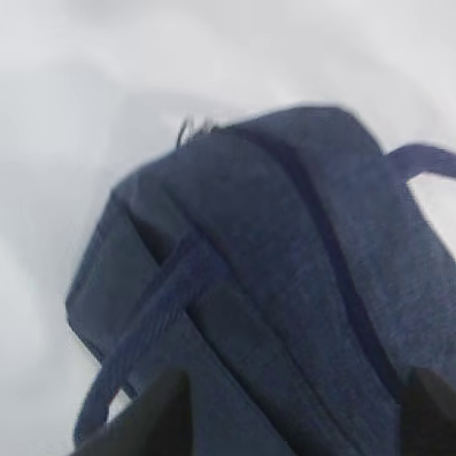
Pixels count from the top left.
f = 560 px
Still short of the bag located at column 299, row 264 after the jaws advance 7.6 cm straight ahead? Yes
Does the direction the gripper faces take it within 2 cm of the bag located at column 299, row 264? Yes
